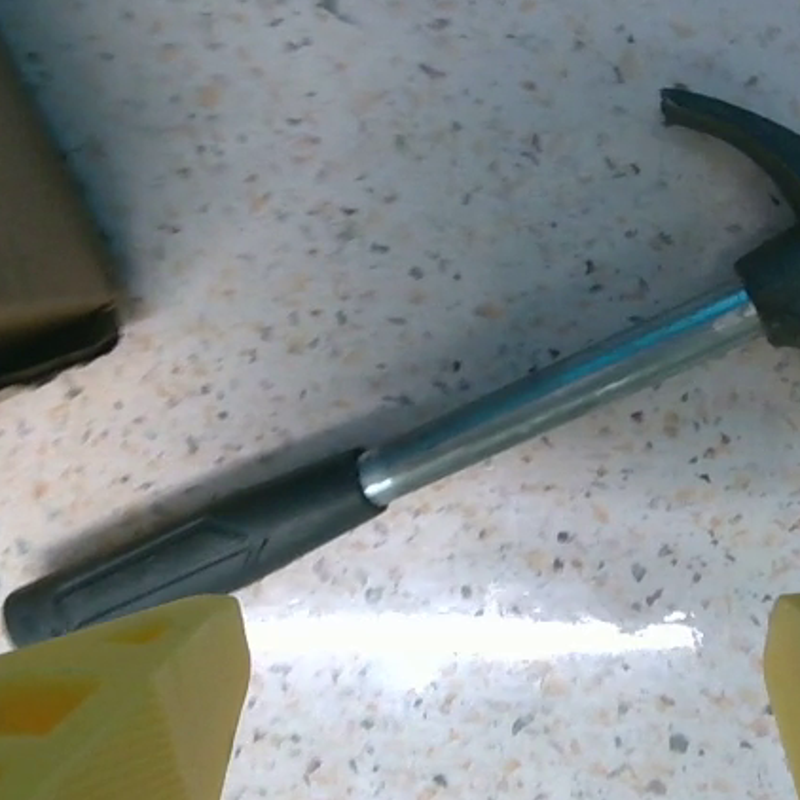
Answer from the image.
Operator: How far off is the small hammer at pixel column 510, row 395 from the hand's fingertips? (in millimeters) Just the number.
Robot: 39
